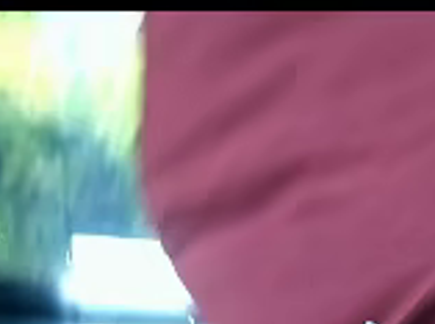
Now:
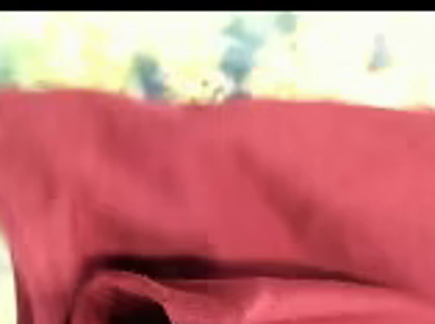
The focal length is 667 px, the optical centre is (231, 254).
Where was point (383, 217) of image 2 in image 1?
out of view
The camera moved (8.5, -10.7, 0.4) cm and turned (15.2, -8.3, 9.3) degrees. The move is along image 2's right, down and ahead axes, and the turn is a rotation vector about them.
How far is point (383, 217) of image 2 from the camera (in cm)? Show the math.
In image 1: out of view, so can't triangulate
Depth ≈ 20.7 cm
